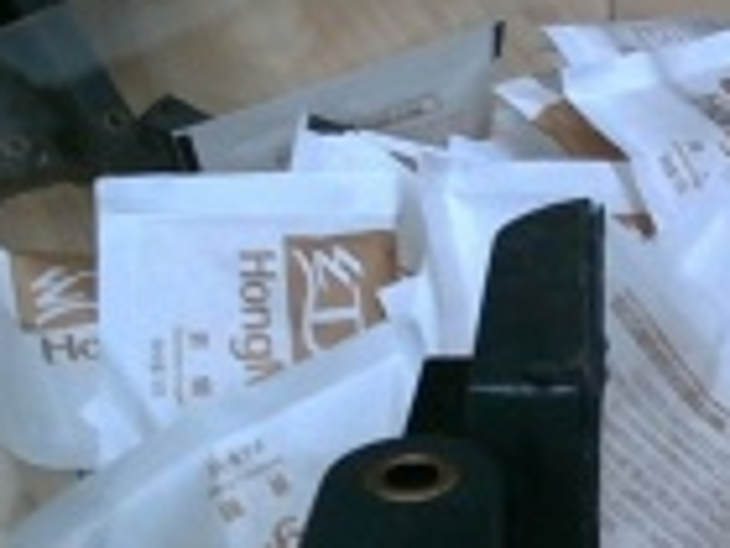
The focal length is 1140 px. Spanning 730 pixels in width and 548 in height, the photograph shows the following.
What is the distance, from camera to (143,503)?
16.5 cm

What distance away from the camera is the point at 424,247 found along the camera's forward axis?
0.19 m

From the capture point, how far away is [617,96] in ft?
0.70

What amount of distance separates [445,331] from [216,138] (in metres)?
0.07

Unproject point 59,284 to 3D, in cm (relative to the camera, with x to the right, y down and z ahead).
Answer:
(-5.1, 0.1, 20.9)

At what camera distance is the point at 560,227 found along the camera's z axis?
104 millimetres

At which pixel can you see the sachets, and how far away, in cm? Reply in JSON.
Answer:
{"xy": [268, 300], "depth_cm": 19.2}

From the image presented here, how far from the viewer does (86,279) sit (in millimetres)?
210

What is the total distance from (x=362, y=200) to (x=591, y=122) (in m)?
0.05

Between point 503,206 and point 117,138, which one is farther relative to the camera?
point 117,138

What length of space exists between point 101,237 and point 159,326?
0.02m

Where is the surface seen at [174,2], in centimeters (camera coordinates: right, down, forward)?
(-3.2, -4.8, 20.7)

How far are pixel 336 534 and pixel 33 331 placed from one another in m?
0.14

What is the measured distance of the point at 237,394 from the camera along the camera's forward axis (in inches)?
6.89

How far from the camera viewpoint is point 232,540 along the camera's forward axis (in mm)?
169

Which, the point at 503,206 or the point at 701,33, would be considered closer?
the point at 503,206

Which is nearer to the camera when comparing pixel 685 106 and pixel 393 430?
pixel 393 430

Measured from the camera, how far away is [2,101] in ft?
0.68
